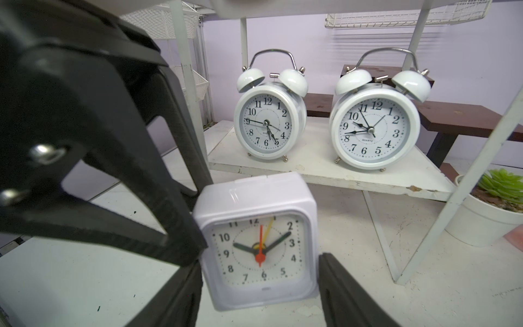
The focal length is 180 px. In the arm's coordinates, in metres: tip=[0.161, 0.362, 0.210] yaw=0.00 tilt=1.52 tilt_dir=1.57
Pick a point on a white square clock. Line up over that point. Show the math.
White square clock: pixel (248, 212)
Where the gripper would land: (259, 264)
Error right in the image ≈ -0.004 m
Error up in the image ≈ 0.000 m
Image right, in the arm's axes = (cos(yaw), sin(yaw)) = (cos(0.00), sin(0.00)) = (1.000, 0.000)
Image up, in the arm's axes = (-sin(yaw), cos(yaw)) = (0.000, 1.000)
Move = error right * image right + error up * image up = -0.004 * (1.000, 0.000) + 0.000 * (0.000, 1.000) = (-0.004, 0.000) m
New position = tip + move = (0.161, 0.362) + (-0.004, 0.000) = (0.157, 0.362) m
Distance to move = sqrt((-0.004)^2 + 0.000^2) = 0.004 m
Lined up before the move (within 0.02 m)? 0.004 < 0.02, so yes
